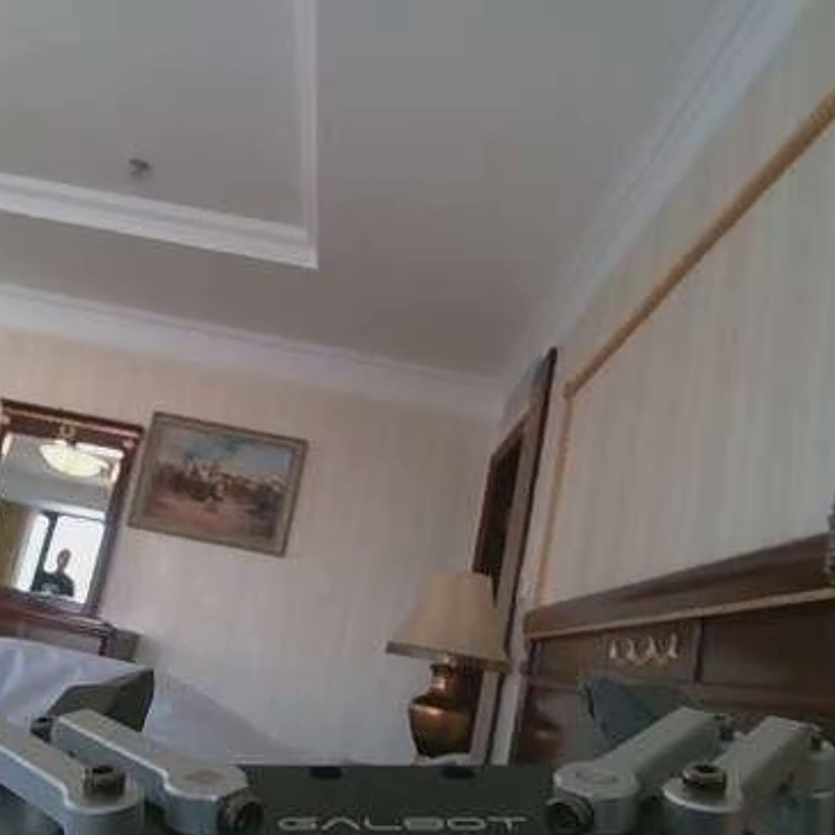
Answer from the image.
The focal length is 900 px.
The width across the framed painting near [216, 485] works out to 78cm.
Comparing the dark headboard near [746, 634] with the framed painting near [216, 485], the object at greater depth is the framed painting.
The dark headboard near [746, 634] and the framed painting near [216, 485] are 340cm apart.
